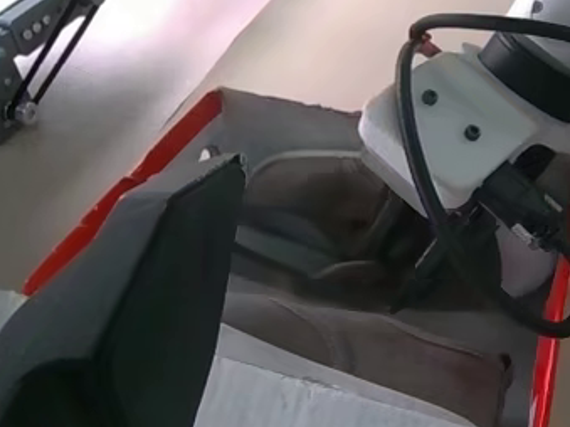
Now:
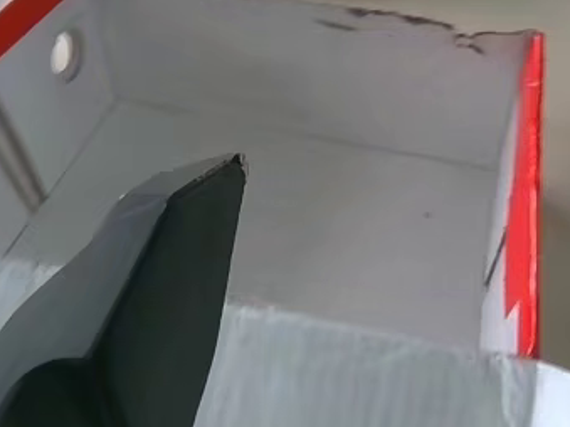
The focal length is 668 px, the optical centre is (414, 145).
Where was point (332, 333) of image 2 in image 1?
[377, 411]
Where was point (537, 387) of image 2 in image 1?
out of view
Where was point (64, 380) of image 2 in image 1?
on the gripper
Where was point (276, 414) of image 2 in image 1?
out of view
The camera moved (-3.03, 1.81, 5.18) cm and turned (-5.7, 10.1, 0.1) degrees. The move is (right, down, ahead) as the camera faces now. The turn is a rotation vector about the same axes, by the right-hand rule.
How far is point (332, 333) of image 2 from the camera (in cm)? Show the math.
Match in image 1: (377, 411)
Lens distortion: small
Corrected for the turn = (377, 411) rotated by (5.7, -10.1, -0.1) degrees = (260, 342)
Disparity in x = 260 − 332 = -72 px
Pixels from centre = 260 − 414 = -154 px
Depth = (focal length × move right − pixels from centre × move ahead) / disparity = (668 × (-3.03) − (-154) × 5.18) / (-72) = (-2024.04 − (-797.72)) / (-72) = -1226.32 / (-72) = 17.0 cm
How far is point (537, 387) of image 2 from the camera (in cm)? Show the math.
Match in image 1: out of view, so can't triangulate
Estimated depth ≈ 16.4 cm
